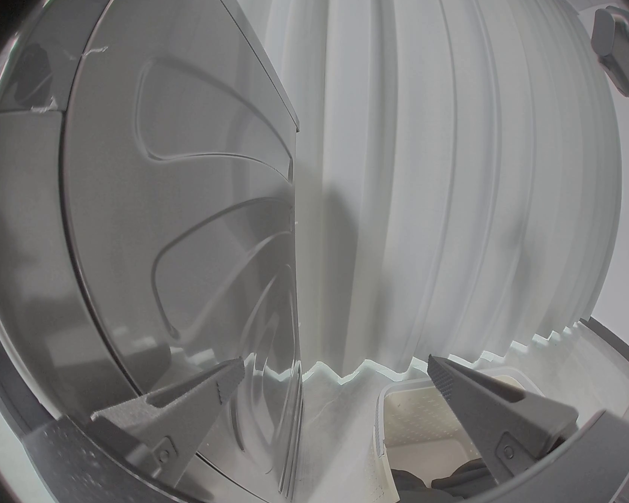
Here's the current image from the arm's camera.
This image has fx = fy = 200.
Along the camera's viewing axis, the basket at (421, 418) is 33.9 cm out.
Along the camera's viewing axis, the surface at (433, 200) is 48.6 cm out.
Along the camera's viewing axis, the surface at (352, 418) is 51.3 cm out.
